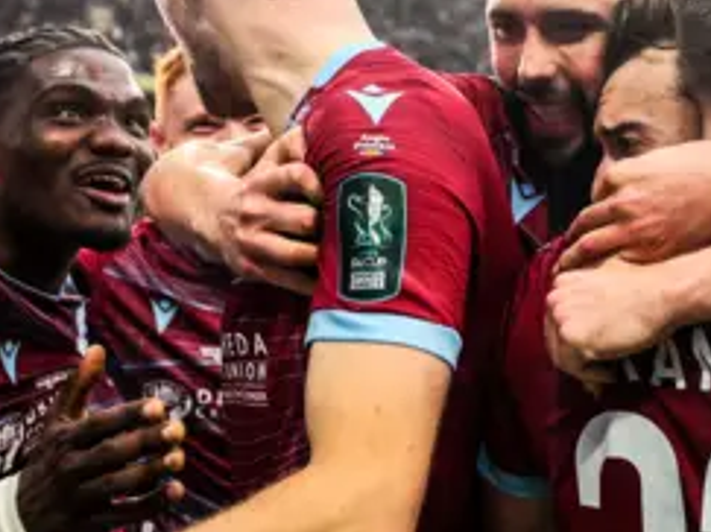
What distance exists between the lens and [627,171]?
171 cm

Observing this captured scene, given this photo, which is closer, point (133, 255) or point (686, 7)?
point (686, 7)

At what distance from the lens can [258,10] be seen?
1988 millimetres

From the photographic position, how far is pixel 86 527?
190cm

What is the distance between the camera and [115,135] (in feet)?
10.2

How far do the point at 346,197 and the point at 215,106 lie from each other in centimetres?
53

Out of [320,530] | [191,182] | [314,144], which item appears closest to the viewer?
[320,530]

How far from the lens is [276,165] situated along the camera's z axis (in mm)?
1839

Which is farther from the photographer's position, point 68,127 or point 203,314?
point 203,314

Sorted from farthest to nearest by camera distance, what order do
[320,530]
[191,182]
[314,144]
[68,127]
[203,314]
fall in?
1. [203,314]
2. [68,127]
3. [191,182]
4. [314,144]
5. [320,530]

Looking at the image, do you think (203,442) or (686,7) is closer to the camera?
(686,7)

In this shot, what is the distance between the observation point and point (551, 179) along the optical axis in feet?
8.59

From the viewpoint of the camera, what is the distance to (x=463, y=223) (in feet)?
5.68

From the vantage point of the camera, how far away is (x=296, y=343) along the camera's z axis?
1899mm

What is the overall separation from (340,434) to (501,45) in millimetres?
1341

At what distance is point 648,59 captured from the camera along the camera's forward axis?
2.14 metres

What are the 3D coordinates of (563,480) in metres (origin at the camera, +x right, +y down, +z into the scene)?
(0.26, 0.27, 1.82)

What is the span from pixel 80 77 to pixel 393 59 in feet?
4.55

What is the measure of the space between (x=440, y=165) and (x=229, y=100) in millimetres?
499

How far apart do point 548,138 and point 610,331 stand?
40.9 inches

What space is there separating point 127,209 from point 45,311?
0.92 ft

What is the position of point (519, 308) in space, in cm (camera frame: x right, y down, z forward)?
(22, 6, 190)

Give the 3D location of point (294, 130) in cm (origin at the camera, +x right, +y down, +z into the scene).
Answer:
(-8, -17, 186)
